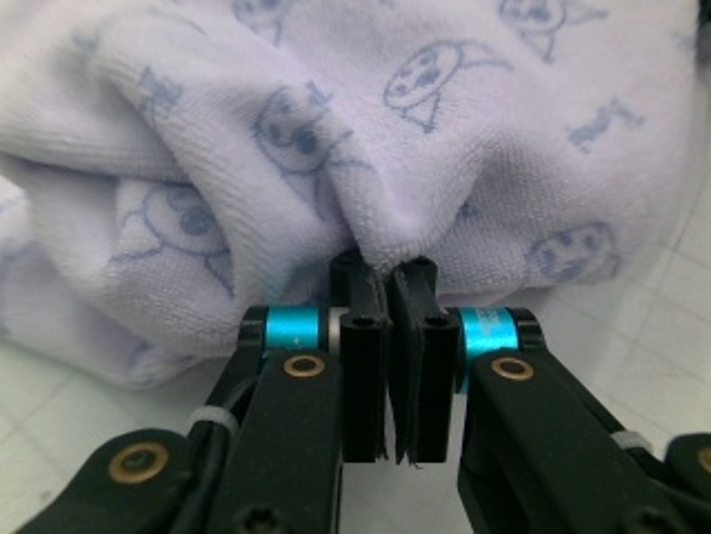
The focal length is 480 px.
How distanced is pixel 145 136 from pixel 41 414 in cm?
7.9

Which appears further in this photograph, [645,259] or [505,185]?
[645,259]

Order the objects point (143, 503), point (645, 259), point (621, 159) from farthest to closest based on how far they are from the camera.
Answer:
point (645, 259) → point (621, 159) → point (143, 503)

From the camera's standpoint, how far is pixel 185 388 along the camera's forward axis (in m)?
0.107

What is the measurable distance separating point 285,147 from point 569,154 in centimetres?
6.0

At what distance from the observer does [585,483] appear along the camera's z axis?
53mm

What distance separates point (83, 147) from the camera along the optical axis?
9.0cm

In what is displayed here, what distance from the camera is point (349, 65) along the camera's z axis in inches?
4.23

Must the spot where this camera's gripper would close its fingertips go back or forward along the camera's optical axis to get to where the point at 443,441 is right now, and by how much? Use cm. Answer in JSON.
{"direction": "back", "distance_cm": 3.0}

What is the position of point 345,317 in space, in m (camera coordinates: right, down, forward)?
(-0.002, 0.008, 0.082)

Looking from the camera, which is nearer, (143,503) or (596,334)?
(143,503)

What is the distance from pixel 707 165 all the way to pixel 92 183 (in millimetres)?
200

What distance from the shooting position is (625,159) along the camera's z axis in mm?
127

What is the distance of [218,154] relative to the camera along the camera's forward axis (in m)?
0.086

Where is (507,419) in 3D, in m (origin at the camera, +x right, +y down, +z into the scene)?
(0.020, 0.020, 0.063)

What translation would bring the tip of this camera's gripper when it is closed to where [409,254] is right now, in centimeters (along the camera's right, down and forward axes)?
(0.7, -1.0, -1.7)

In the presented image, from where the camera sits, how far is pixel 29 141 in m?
0.089

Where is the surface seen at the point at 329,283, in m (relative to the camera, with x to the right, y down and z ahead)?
(-0.005, 0.003, 0.100)

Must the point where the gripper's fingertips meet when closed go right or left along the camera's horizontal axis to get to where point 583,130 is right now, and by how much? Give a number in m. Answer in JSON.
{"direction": "right", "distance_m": 0.048}

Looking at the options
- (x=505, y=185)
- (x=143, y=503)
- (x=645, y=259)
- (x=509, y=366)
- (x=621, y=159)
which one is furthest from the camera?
(x=645, y=259)

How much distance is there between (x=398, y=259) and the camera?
3.82 inches

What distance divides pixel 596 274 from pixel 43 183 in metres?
0.125

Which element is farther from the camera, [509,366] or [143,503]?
[509,366]

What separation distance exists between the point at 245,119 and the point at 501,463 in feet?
0.232

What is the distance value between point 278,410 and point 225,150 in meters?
0.049

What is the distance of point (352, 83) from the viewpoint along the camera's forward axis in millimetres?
105

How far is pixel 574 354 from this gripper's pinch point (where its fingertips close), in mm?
63
